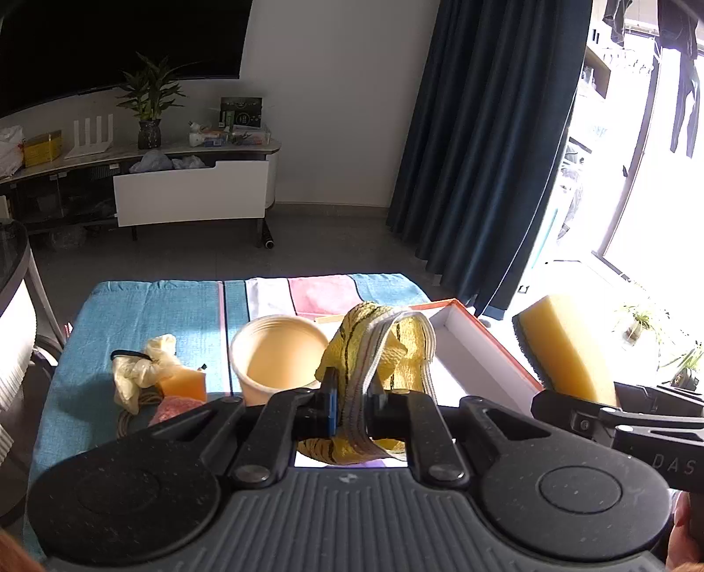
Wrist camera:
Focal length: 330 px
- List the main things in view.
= gripper, cloth, cup, box, sponge, table, curtain, TV, cabinet, plants
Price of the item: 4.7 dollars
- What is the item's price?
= 4.7 dollars
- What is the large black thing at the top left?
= a TV screen
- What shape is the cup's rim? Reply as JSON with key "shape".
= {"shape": "round"}
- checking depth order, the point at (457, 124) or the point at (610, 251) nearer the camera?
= point at (457, 124)
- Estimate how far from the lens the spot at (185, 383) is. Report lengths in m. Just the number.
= 0.281
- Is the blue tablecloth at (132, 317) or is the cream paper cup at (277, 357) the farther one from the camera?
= blue tablecloth
